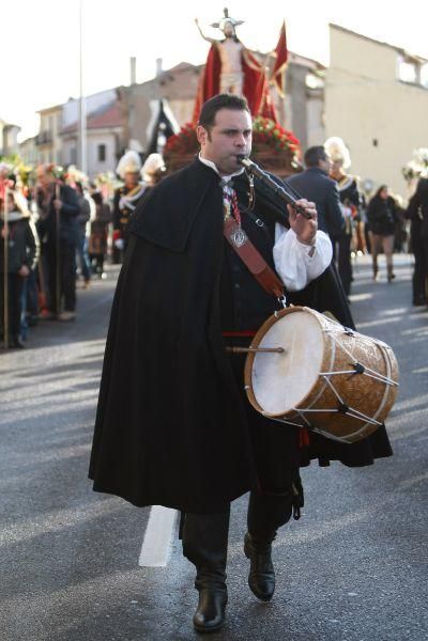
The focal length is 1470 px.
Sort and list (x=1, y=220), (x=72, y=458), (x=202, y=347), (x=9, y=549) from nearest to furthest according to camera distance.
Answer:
(x=202, y=347)
(x=9, y=549)
(x=72, y=458)
(x=1, y=220)

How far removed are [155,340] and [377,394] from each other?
0.86 m

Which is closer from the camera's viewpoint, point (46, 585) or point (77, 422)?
point (46, 585)

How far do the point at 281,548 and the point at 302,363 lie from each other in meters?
1.63

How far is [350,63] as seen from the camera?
70.8 meters

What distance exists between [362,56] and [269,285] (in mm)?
66733

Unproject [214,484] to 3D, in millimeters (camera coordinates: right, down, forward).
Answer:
(2, 601, 5363)

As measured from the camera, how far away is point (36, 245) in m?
16.7

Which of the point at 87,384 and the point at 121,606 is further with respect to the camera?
the point at 87,384

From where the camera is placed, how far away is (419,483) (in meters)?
8.16

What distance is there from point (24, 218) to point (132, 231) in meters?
11.0

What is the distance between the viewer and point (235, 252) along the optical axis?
551cm

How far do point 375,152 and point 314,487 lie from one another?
64454mm

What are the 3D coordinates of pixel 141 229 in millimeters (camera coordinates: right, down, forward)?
(-273, -346, 5547)

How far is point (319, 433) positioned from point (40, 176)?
15341mm

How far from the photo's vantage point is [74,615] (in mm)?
5570

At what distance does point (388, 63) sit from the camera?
70750 millimetres

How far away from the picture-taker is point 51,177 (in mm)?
20156

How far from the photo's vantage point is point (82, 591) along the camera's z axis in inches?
233

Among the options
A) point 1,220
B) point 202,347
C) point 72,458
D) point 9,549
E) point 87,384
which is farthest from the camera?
point 1,220

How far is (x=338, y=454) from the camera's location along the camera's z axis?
18.5ft

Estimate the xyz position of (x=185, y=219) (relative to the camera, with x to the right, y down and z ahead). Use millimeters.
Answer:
(-106, -380, 5504)
